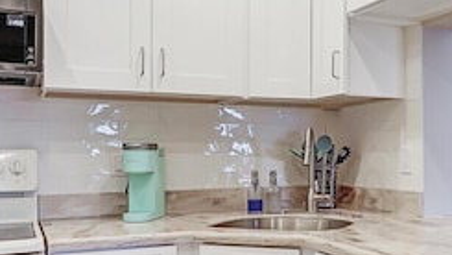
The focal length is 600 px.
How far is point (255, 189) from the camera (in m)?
2.795
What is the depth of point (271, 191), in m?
2.898
